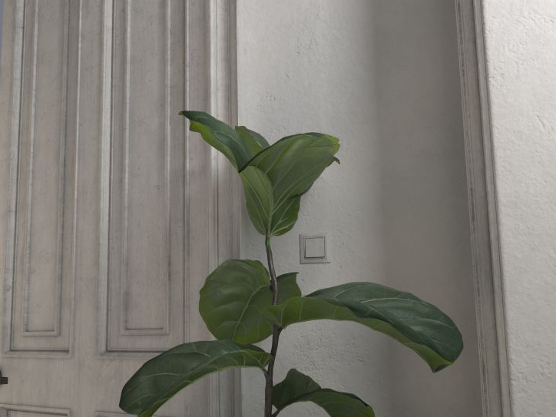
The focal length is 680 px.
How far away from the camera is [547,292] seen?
4.36ft

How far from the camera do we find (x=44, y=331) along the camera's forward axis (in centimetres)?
227

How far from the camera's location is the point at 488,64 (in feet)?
4.66

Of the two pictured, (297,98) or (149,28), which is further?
(149,28)

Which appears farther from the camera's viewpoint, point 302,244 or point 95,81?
point 95,81

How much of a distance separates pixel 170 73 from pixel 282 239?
2.14 ft

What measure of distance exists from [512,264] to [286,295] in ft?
1.81

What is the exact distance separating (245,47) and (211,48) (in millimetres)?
96

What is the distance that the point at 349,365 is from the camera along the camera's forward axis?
174 cm

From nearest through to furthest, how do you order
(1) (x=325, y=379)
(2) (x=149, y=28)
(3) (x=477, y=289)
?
(3) (x=477, y=289) → (1) (x=325, y=379) → (2) (x=149, y=28)

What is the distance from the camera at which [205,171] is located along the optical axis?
1.92 metres

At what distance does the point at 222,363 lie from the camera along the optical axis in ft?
4.39

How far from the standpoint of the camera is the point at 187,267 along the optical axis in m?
1.91

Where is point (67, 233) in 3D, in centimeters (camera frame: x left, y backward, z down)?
(70, -226, 8)

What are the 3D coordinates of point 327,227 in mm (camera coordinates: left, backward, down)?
(-131, -1807, 51)

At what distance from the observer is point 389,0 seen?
1.87 m

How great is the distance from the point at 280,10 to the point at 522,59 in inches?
30.2

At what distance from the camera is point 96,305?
2.10 metres

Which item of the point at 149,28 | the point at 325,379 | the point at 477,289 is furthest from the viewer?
the point at 149,28

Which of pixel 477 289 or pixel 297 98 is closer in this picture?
pixel 477 289

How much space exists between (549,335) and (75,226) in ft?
4.92

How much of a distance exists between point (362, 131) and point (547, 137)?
558 mm

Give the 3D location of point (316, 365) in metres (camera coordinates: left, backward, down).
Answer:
(-0.10, -1.76, 0.40)
